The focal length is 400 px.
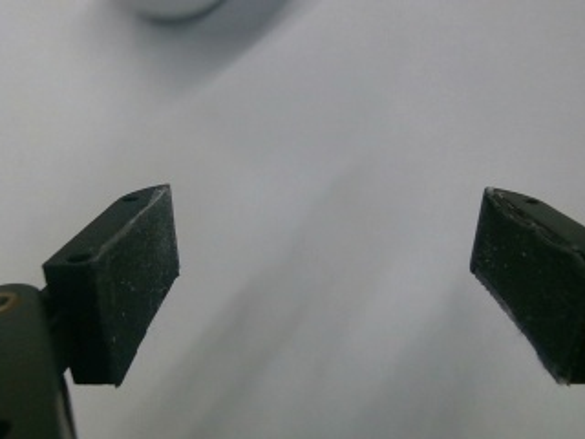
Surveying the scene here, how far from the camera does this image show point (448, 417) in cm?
13.8

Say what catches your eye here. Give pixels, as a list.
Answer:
- bowl [170, 6]

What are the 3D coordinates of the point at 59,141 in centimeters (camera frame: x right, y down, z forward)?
(-10.6, -3.5, 18.1)

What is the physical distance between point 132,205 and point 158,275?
1.8 centimetres

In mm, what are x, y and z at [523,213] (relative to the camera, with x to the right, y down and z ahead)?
(52, -1, 88)

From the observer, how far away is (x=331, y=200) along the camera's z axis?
0.169m

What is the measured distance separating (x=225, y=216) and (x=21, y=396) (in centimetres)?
11.8

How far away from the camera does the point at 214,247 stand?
162 millimetres

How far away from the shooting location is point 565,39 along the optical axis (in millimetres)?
202

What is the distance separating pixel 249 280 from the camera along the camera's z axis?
157mm

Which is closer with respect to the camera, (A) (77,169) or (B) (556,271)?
(B) (556,271)

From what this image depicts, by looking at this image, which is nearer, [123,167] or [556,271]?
[556,271]

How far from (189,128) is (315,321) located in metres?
0.103

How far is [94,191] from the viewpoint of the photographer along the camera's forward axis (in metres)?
0.171

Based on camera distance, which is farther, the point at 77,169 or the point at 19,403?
the point at 77,169

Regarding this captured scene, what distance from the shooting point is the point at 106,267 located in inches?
2.91

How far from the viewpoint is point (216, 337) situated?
149mm

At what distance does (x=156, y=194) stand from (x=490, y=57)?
0.183m
